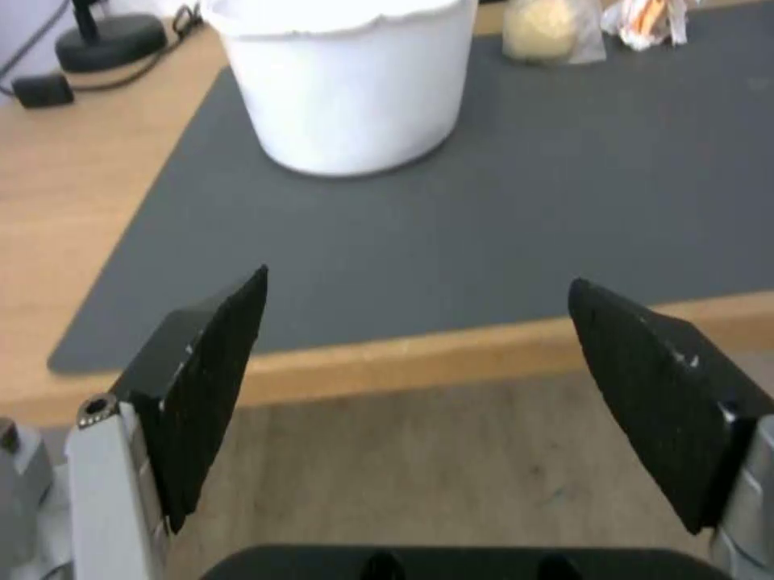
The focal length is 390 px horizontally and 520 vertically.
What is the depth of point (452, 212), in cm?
27.9
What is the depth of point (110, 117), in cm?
43.9
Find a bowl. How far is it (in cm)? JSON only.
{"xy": [347, 80], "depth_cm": 26.2}
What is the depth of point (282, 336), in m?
0.22
